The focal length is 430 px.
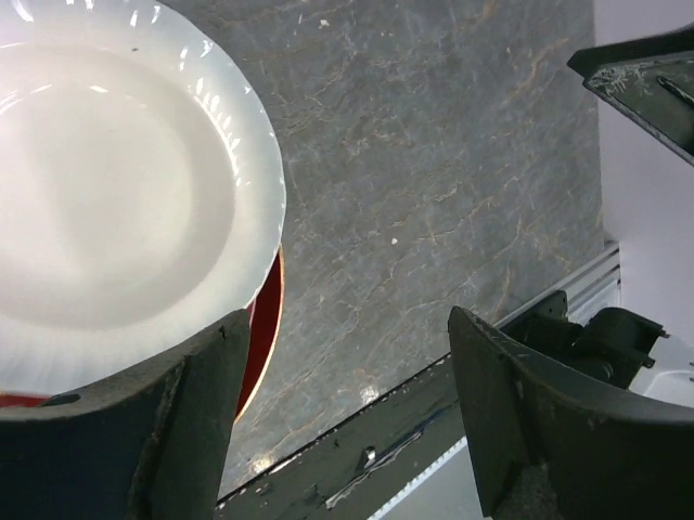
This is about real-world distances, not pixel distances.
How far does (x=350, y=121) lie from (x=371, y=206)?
7.9cm

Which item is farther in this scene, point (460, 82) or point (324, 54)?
point (460, 82)

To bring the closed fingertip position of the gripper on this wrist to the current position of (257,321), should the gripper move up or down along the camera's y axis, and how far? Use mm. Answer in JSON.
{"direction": "down", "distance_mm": 27}

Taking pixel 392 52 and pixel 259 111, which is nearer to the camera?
pixel 259 111

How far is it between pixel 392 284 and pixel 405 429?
0.528 feet

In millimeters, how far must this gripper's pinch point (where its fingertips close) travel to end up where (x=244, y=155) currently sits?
157

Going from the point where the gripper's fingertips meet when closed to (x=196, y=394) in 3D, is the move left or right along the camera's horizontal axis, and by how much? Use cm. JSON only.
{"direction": "left", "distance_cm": 3.5}

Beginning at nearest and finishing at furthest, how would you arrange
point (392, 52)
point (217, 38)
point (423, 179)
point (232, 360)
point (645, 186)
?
1. point (232, 360)
2. point (217, 38)
3. point (392, 52)
4. point (423, 179)
5. point (645, 186)

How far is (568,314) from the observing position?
2.155 feet

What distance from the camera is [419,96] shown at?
427 millimetres

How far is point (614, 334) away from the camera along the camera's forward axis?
1.551 feet

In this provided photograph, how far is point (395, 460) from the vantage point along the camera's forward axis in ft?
1.47

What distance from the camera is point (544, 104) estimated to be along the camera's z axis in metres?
0.57

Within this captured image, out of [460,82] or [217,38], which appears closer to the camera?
[217,38]

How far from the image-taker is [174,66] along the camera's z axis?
0.764 feet

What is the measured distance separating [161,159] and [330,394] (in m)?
0.25

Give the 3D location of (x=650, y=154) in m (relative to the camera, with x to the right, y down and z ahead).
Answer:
(0.461, -0.167, 0.654)

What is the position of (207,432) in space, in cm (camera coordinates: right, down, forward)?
(-3.7, 4.4, 10.7)

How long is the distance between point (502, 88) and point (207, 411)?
519mm

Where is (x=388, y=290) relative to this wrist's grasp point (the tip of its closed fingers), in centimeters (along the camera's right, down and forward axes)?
(3.7, 1.1, 27.7)

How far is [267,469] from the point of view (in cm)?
36.2

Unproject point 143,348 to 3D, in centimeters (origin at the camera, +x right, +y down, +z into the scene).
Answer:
(-11.7, 4.9, 23.6)

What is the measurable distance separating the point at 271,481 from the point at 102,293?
0.22 meters

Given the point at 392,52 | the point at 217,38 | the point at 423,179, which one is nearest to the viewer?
the point at 217,38

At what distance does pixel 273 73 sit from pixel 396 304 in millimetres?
242

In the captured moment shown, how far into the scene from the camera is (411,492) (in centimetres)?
47.1

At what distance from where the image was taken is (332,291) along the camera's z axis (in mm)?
384
